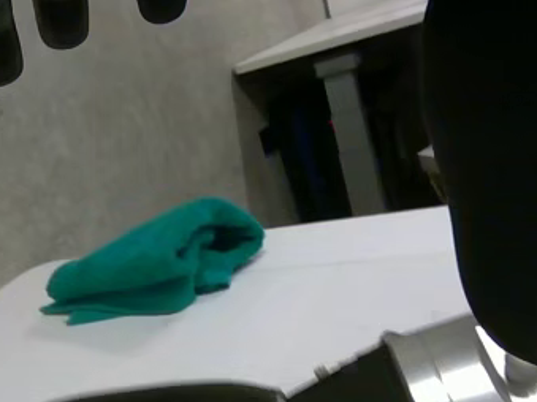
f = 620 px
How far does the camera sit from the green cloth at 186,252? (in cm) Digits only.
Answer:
63.8
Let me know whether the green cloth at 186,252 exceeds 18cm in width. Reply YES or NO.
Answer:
NO
